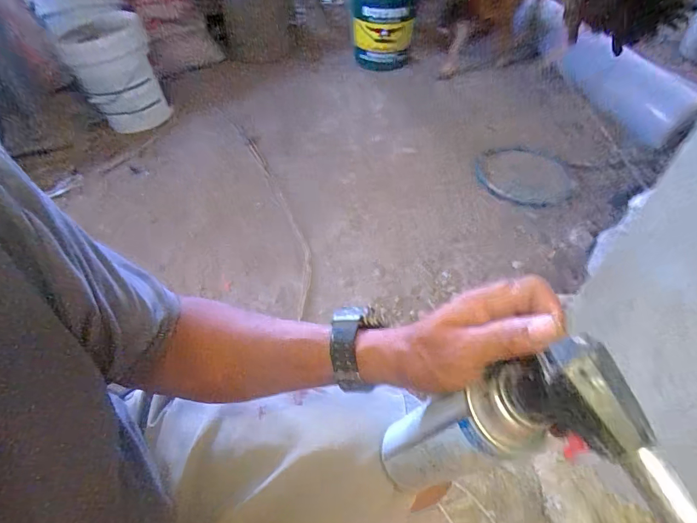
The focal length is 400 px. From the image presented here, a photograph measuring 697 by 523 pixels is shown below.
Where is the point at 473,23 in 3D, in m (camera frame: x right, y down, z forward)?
(0.496, -0.940, 1.573)

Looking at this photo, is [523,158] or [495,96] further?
[495,96]

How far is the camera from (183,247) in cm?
110.5

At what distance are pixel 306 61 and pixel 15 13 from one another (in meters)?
1.189

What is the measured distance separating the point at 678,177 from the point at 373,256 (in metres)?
0.740

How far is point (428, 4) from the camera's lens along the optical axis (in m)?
1.495

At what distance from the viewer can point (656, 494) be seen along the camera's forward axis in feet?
0.640

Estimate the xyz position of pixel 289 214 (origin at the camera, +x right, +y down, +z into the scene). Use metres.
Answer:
(-0.171, -0.137, 1.151)

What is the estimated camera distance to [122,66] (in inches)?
58.14

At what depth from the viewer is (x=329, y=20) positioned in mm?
2448

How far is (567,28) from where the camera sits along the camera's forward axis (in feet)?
4.326

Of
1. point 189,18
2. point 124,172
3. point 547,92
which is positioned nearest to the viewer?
point 124,172

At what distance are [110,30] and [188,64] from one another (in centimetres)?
41.9

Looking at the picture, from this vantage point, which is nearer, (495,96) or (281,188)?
(281,188)

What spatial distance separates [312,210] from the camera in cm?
116.3

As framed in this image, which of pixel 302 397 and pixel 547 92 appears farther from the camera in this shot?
pixel 547 92

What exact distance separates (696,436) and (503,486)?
0.302 m

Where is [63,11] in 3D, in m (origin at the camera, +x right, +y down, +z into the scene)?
(-1.093, -0.957, 1.523)

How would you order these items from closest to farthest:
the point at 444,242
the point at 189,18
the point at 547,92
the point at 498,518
the point at 498,518
the point at 444,242
the point at 547,92
the point at 189,18

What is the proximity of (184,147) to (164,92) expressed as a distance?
0.788ft

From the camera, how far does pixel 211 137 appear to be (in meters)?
1.549

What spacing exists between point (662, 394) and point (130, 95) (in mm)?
1735

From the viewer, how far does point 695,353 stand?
385 mm
